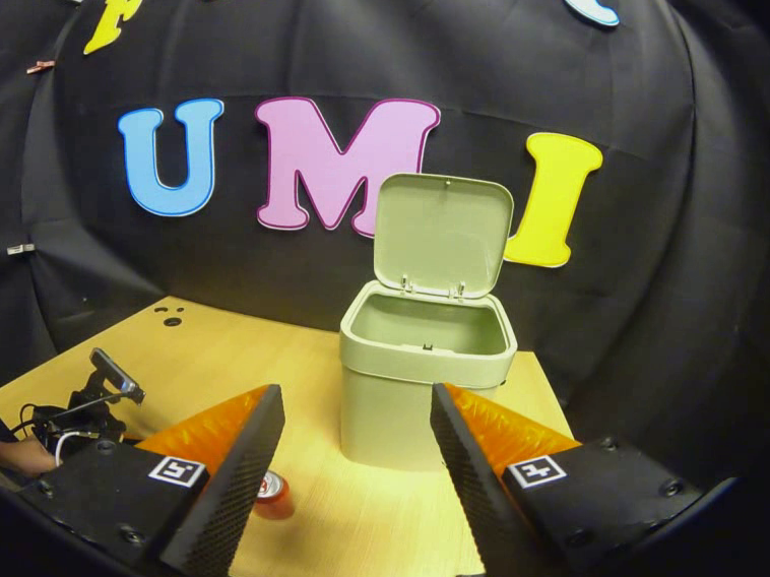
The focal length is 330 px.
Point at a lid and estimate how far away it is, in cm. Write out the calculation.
Pixel: (441, 212)
Edge pixels: (375, 227), (505, 243)
Size in pixels = √((505 − 375)² + (243 − 227)²) = 131 px
Real size ≈ 19.5 cm
Distance = focal length × real size ÷ size in pixels = 330 × 19.5 ÷ 131 = 49.1 cm
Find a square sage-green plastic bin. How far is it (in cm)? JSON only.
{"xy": [427, 334], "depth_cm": 55.2}
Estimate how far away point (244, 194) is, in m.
0.664
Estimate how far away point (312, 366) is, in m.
0.678
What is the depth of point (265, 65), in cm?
54.0
